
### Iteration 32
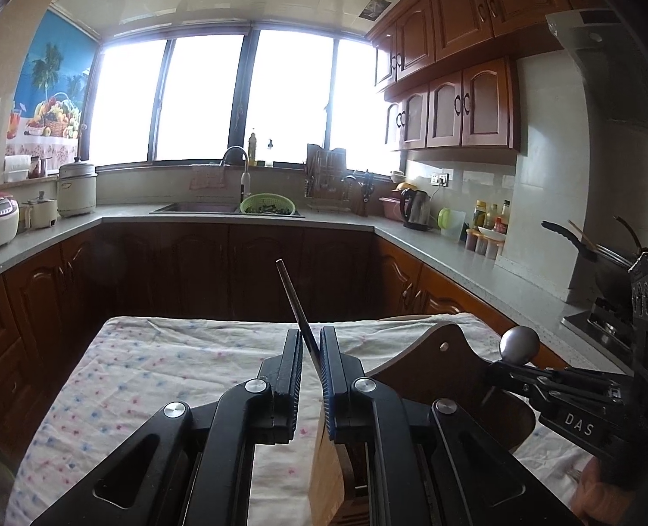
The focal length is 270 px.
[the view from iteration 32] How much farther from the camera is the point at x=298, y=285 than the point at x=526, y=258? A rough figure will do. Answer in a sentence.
The gap is 2 feet.


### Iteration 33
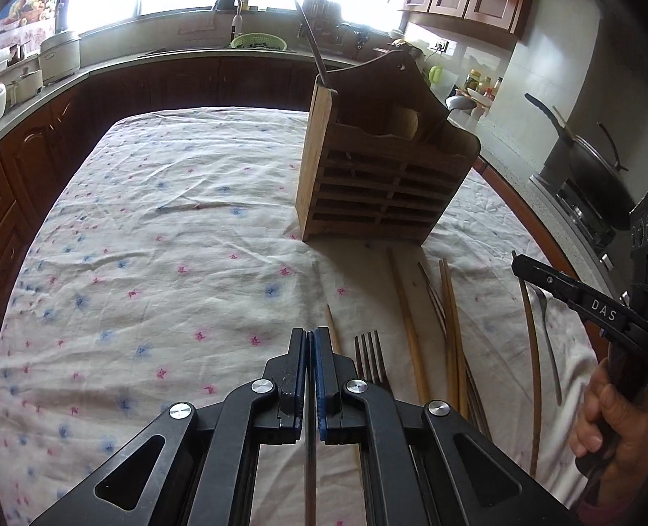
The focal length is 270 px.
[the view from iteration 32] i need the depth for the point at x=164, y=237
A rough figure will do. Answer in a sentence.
That's 4 feet.

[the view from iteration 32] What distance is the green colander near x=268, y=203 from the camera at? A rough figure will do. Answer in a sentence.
The depth is 5 feet.

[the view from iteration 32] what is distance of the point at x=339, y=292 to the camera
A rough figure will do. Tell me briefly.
5 feet.

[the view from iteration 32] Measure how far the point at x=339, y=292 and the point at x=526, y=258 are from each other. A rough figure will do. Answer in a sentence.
My estimate is 3 feet.

